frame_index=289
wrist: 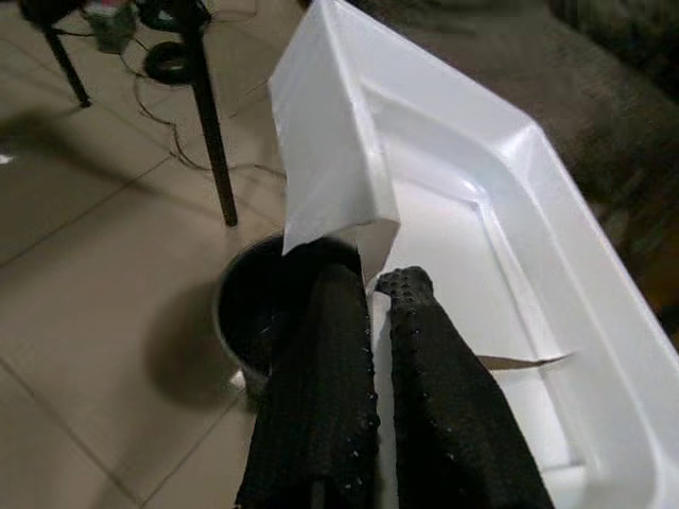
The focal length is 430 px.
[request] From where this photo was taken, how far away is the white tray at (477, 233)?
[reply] About 0.204 m from the camera.
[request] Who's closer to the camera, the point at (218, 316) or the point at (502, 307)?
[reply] The point at (502, 307) sits closer.
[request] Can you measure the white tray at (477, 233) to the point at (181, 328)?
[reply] Just about 0.782 m.
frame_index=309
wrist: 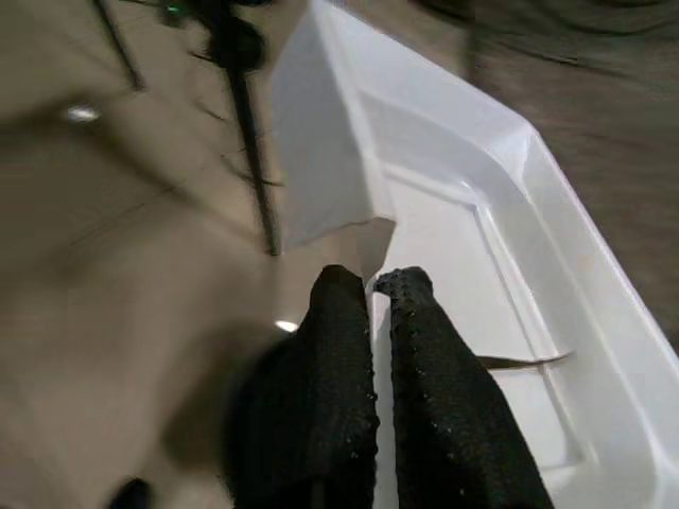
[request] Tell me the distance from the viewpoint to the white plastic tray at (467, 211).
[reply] Its depth is about 0.210 m.
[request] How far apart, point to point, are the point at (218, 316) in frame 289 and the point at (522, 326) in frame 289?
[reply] Roughly 0.469 m.
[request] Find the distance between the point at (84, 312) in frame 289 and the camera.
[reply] 0.865 m or so.
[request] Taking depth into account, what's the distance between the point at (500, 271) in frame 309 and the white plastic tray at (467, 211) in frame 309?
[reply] Straight line: 0.033 m.
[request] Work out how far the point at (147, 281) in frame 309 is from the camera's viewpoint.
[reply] The depth is 0.828 m.
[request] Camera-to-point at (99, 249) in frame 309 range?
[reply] Approximately 0.847 m.
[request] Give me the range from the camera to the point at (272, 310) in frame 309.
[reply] Maybe 0.819 m.
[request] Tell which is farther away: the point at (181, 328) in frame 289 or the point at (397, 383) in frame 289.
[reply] Farther: the point at (181, 328) in frame 289
